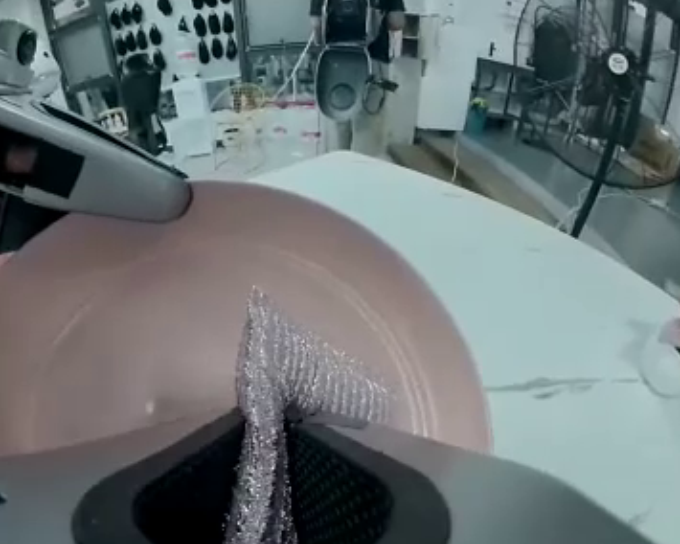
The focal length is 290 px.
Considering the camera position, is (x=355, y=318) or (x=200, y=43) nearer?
(x=355, y=318)

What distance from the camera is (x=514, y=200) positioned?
5.814 feet

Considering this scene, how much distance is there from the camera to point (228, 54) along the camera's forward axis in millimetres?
2692

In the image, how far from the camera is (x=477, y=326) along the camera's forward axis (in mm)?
233

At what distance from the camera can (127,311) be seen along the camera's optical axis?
0.389 feet

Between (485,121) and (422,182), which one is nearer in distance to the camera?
(422,182)

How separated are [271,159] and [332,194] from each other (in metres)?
2.679

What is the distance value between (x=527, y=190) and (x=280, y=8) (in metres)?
3.041

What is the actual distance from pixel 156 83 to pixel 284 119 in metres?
1.360

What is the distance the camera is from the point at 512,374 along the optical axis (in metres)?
0.199

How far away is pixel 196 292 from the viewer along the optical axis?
0.421 feet

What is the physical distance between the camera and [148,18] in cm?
222.0

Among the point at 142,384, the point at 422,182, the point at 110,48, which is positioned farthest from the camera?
the point at 110,48

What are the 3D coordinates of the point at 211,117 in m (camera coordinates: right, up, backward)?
(-1.382, 1.771, -2.799)

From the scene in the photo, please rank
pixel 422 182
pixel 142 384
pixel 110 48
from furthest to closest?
pixel 110 48, pixel 422 182, pixel 142 384

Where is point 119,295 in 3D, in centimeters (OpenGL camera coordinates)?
(-10.9, -1.3, -11.7)

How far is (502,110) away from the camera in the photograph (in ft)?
10.182

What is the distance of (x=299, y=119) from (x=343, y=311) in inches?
123.01

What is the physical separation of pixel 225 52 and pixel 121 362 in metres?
3.812

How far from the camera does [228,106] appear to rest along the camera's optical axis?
2.961 meters

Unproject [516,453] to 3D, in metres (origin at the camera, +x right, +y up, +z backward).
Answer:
(0.114, -0.110, -0.157)

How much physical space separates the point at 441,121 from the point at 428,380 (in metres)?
3.266
